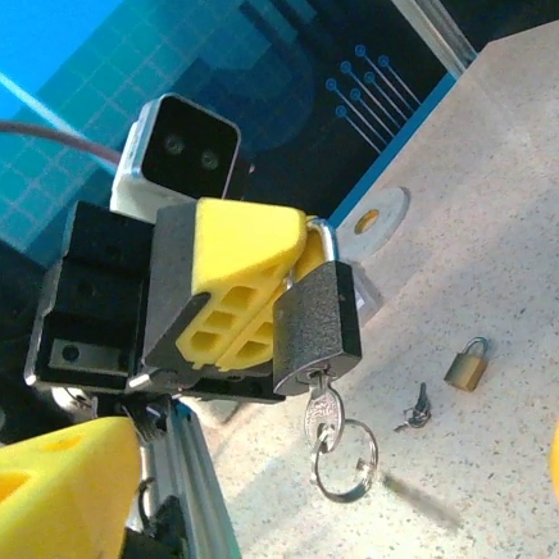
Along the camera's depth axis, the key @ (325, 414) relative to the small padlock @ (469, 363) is closer.
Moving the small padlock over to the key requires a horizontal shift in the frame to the left.
